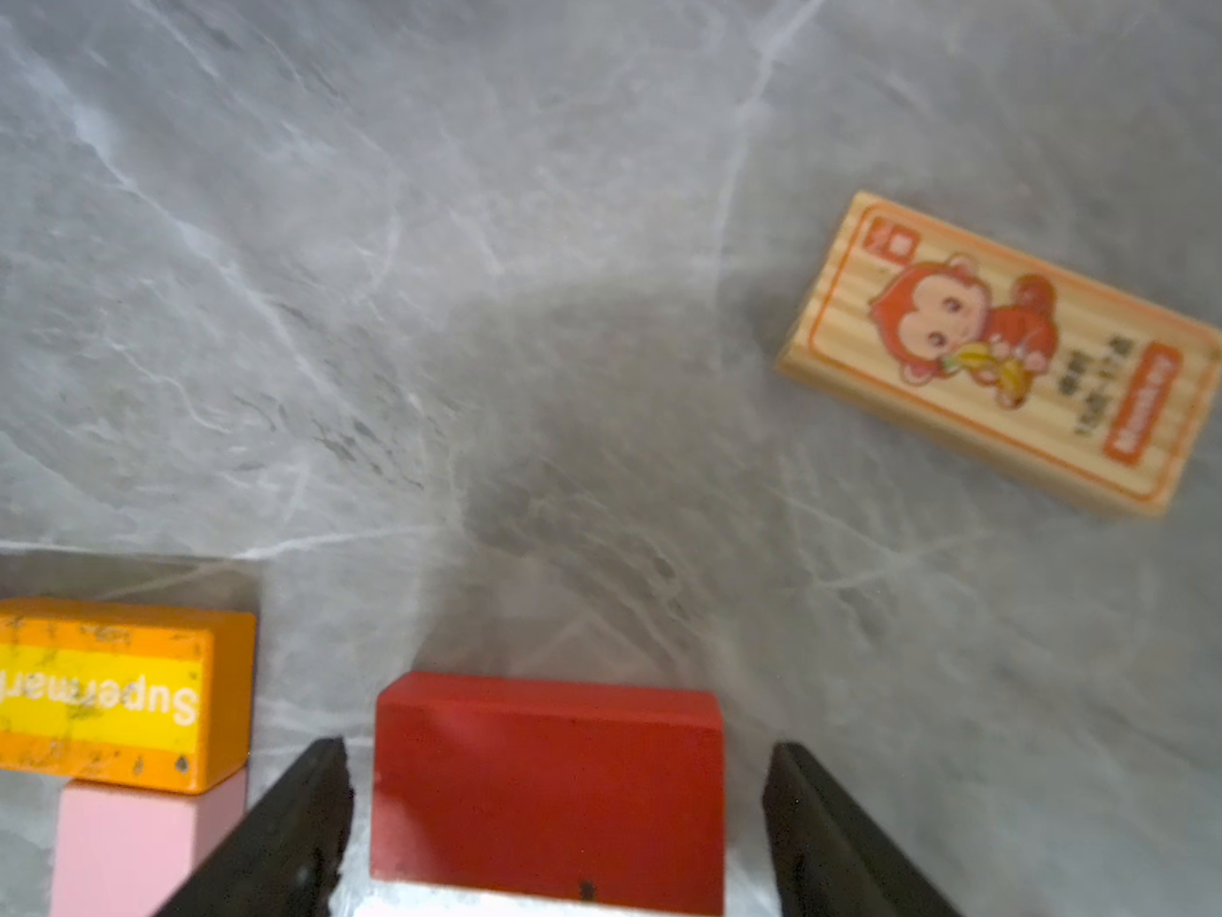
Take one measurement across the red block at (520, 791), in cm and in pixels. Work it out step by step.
Real size ≈ 5.9 cm
Edge pixels: (374, 781), (724, 805)
Size in the image = √((724 - 374)² + (805 - 781)²) = 351 px
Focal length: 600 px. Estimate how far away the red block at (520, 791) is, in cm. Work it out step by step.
Depth = focal length · real size / size in the image = 600 · 5.9 / 351 = 10.1 cm
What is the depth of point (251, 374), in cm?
13.1
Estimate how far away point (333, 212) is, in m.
0.131
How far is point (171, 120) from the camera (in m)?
0.139
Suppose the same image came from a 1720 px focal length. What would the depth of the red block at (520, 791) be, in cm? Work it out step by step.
Depth = focal length · real size / size in the image = 1720 · 5.9 / 351 = 28.9 cm
